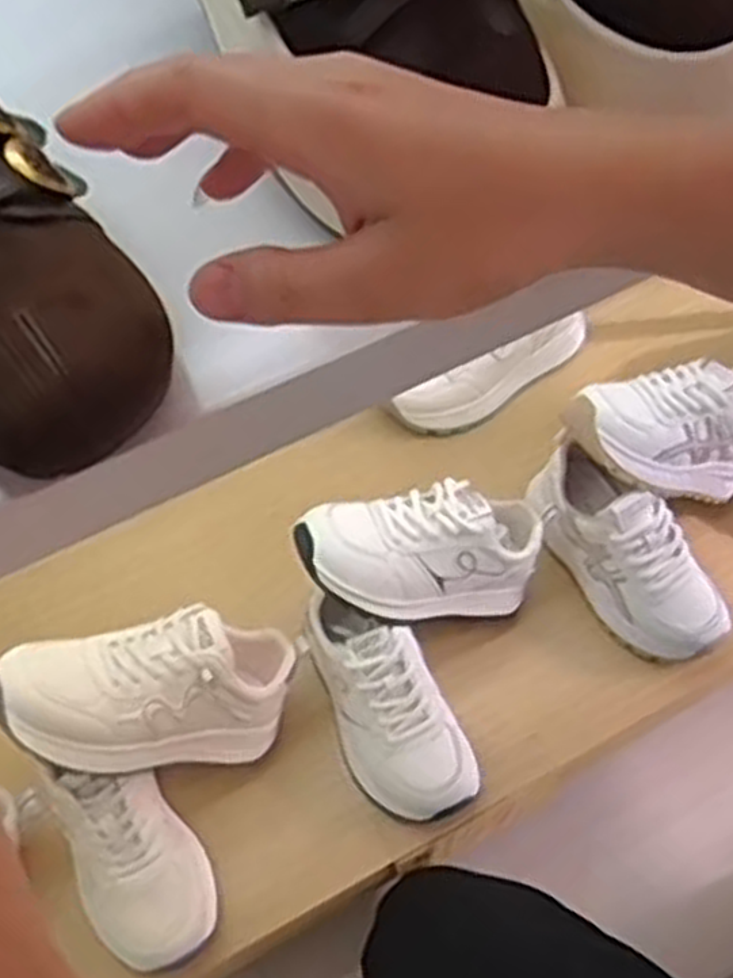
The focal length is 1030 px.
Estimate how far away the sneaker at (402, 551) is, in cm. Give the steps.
Opposite edges: (295, 548), (543, 530)
True span across the view ≈ 21.2 cm
Span in pixels = √((543 − 295)² + (548 − 530)²) = 249 px
Distance from the camera = focal length × true span / span in pixels = 1030 × 21.2 / 249 = 87.7 cm
